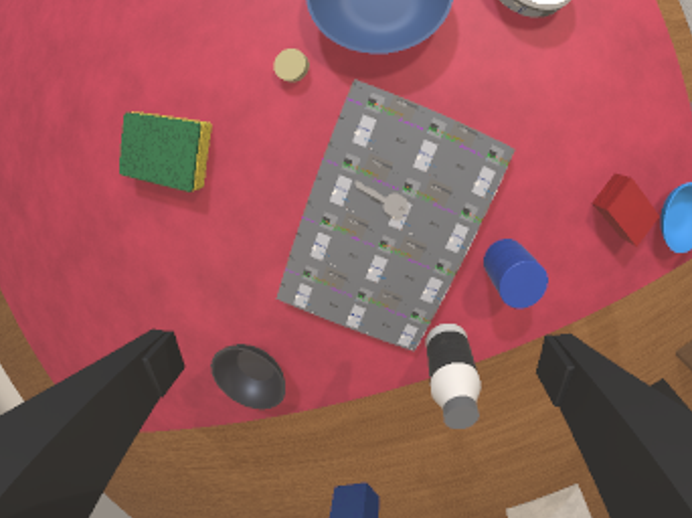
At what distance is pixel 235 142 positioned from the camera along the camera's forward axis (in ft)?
1.078

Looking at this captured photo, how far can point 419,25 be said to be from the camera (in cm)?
25.2

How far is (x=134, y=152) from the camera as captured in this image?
0.320 m

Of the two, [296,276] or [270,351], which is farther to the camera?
[270,351]

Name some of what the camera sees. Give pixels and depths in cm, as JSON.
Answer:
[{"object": "cylinder", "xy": [514, 274], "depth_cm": 26.8}, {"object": "key", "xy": [389, 201], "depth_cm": 30.5}, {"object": "cap", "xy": [292, 65], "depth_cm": 28.1}, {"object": "book", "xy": [381, 249], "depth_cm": 32.6}, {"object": "block", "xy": [626, 209], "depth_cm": 25.9}, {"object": "sponge", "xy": [164, 150], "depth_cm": 31.4}]

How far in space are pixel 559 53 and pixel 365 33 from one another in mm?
190

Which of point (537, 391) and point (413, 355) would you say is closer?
point (413, 355)

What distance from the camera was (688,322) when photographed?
46.10 inches

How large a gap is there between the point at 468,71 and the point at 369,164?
0.422 ft

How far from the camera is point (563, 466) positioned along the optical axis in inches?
63.55

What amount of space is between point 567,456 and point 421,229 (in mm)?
2168

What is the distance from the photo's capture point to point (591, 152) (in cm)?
27.6

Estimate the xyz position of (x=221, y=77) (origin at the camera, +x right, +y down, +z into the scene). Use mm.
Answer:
(-132, -180, 307)

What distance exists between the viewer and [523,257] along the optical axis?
0.270 meters

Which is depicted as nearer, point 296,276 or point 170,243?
point 296,276

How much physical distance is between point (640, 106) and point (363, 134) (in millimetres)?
301

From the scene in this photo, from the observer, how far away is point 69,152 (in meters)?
0.365

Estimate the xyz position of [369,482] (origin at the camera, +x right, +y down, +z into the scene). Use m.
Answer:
(0.102, 1.352, 1.806)
